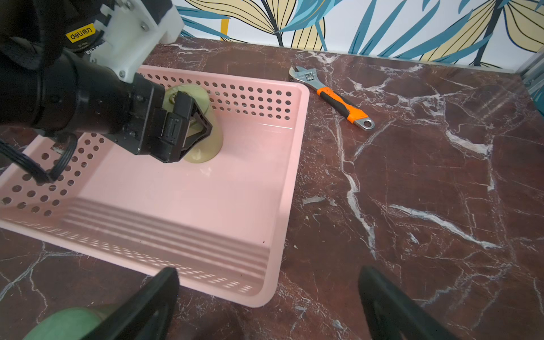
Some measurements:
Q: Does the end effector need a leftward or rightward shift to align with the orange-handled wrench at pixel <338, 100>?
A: Right, I think.
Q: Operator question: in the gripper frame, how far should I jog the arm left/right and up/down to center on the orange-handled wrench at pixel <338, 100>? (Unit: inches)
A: It's 5.0 inches right and 1.3 inches up.
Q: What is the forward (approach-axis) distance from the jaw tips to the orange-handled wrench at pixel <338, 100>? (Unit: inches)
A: Around 11.9 inches to go.
